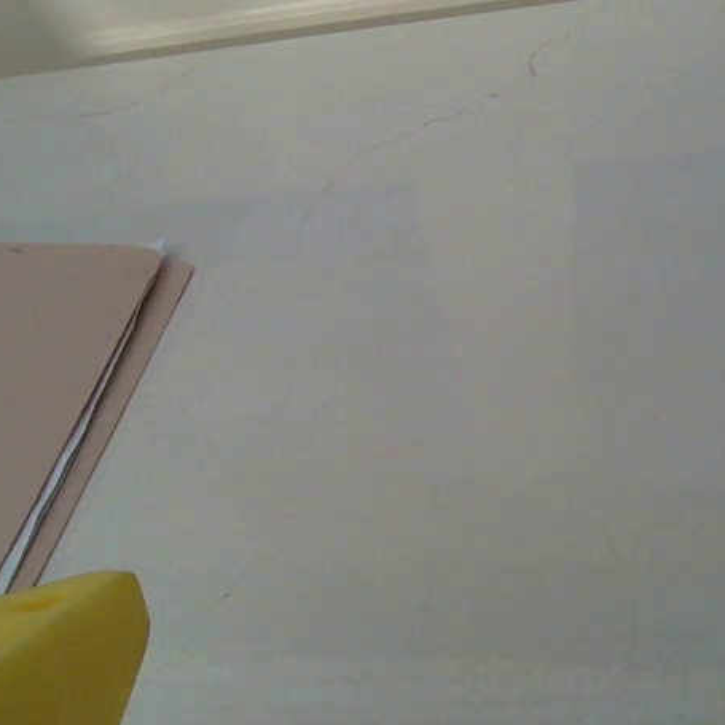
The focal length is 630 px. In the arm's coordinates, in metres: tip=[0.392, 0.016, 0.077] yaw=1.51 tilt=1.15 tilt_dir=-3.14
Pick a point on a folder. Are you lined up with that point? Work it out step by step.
Folder: pixel (51, 327)
Going straight down, the gripper lands at: (490, 701)
Offset right in the image ≈ -0.169 m
Offset up in the image ≈ 0.136 m
Image right, in the arm's axes = (cos(yaw), sin(yaw)) = (cos(1.51), sin(1.51)) = (0.061, 0.998)
Image up, in the arm's axes = (-sin(yaw), cos(yaw)) = (-0.998, 0.061)
Move = offset right · image right + offset up · image up = -0.169 · (0.061, 0.998) + 0.136 · (-0.998, 0.061) = (-0.146, -0.160) m
Target = tip + move = (0.392, 0.016) + (-0.146, -0.160) = (0.246, -0.144) m
Length of the move = √((-0.146)² + (-0.160)²) = 0.217 m
Lined up (within 0.02 m)? 0.217 ≥ 0.02, so no
